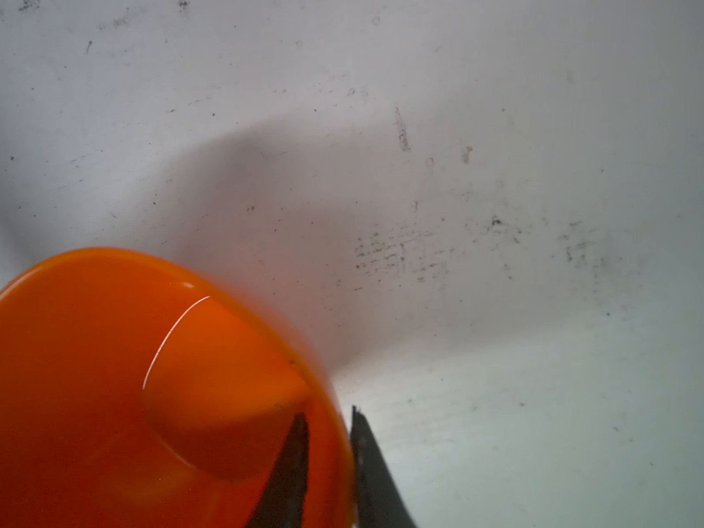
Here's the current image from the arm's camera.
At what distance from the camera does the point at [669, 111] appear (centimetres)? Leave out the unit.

15.4

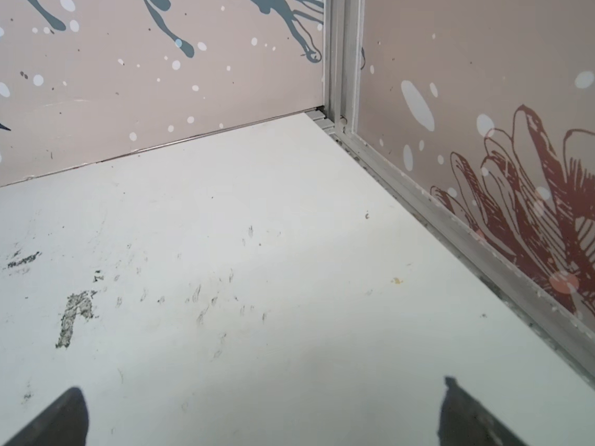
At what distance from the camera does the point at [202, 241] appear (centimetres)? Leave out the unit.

30.4

